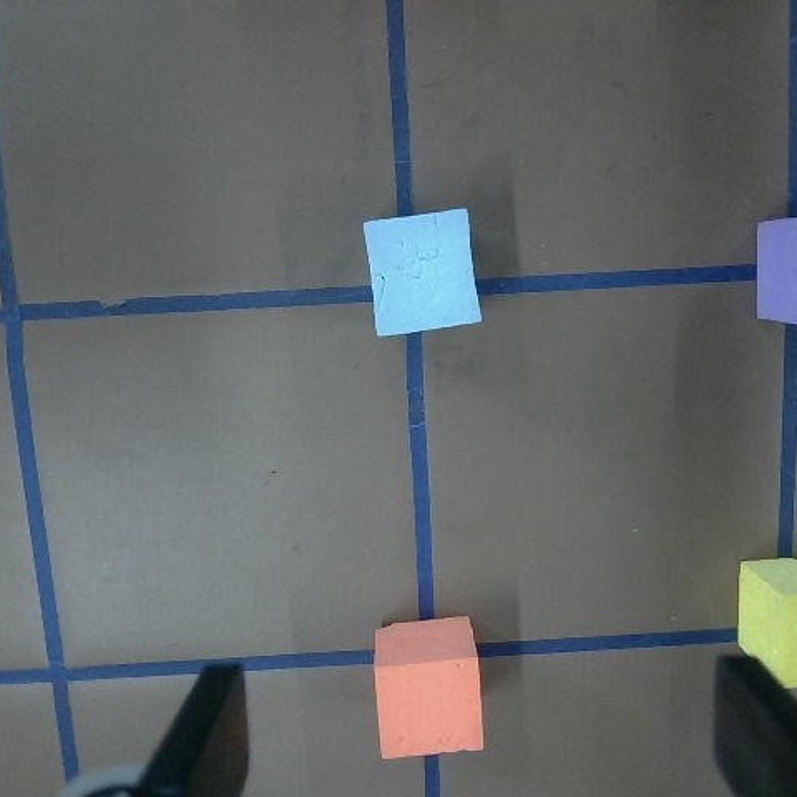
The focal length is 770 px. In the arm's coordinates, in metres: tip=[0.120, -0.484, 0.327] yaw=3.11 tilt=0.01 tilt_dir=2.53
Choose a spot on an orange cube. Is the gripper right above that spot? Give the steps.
Orange cube: at (427, 681)
Spot straight below the gripper: (433, 437)
Offset right in the picture ≈ -0.008 m
Offset up in the picture ≈ -0.137 m
Picture right, in the arm's axes = (cos(yaw), sin(yaw)) = (cos(3.11), sin(3.11)) = (-1.000, 0.032)
Picture up, in the arm's axes = (-sin(yaw), cos(yaw)) = (-0.032, -1.000)
Move = offset right · picture right + offset up · picture up = -0.008 · (-1.000, 0.032) + (-0.137) · (-0.032, -1.000) = (0.012, 0.137) m
Target = tip + move = (0.120, -0.484) + (0.012, 0.137) = (0.132, -0.347) m
Length of the move = √(0.012² + 0.137²) = 0.138 m
Lined up (within 0.02 m)? 0.138 ≥ 0.02, so no
